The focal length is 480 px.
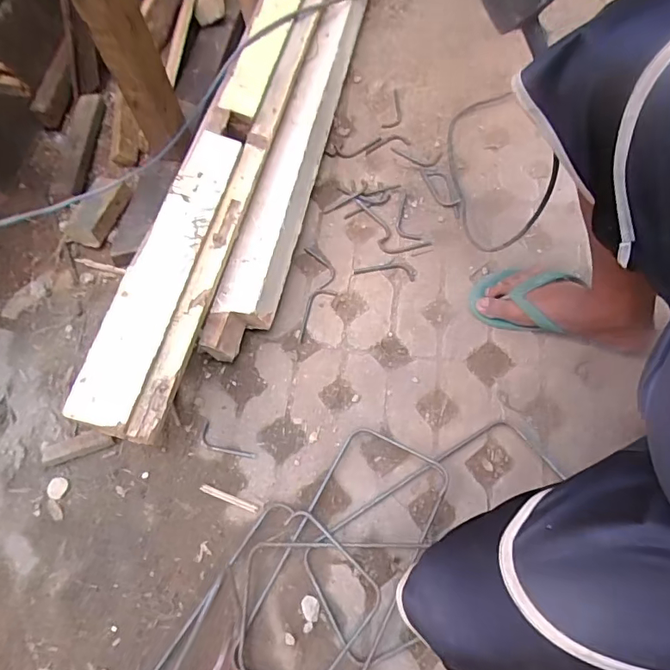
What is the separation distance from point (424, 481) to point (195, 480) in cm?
32.9

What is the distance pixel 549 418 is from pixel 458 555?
1.136 feet

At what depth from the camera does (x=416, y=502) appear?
67.1 centimetres

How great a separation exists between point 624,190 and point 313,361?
0.48 metres

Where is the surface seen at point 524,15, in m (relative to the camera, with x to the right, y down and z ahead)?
(0.167, -0.282, 0.422)

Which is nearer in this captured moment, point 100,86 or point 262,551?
point 262,551

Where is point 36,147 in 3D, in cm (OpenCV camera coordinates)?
(-58.5, -36.7, 93.6)

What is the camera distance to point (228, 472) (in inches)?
27.49

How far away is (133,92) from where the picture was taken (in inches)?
28.62

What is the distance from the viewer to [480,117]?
913 mm

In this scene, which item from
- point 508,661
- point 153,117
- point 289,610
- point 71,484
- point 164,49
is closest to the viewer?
point 508,661

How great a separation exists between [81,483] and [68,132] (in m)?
0.69

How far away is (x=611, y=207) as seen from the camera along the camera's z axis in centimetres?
43.9

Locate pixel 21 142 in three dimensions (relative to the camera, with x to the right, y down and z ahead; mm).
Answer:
(-595, -365, 905)

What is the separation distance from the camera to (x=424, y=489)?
0.68m

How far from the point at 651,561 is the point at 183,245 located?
635 mm

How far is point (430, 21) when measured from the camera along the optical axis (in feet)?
3.40

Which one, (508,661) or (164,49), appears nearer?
(508,661)

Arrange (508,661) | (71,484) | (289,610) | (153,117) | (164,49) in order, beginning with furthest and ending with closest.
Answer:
(164,49) → (153,117) → (71,484) → (289,610) → (508,661)

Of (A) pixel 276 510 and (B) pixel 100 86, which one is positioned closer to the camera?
(A) pixel 276 510

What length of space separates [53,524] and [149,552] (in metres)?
0.14

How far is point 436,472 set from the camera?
67.8 centimetres

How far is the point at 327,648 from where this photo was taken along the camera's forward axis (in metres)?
0.61
